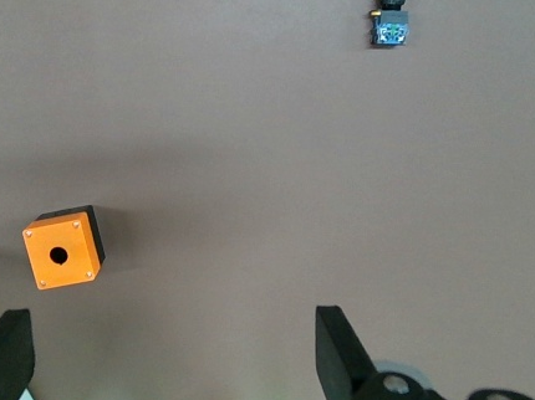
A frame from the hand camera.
finger-to-orange box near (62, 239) gap	17 inches
